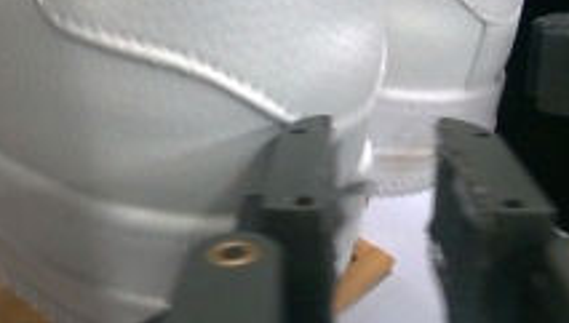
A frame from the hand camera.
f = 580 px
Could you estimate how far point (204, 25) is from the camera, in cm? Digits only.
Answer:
12.0
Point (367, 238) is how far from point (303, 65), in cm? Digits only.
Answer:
35.0
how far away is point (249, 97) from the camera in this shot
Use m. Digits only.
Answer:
0.127
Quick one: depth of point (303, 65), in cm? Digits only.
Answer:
13.2
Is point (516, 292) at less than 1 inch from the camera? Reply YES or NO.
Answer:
NO
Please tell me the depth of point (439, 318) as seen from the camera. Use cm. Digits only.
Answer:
41.0
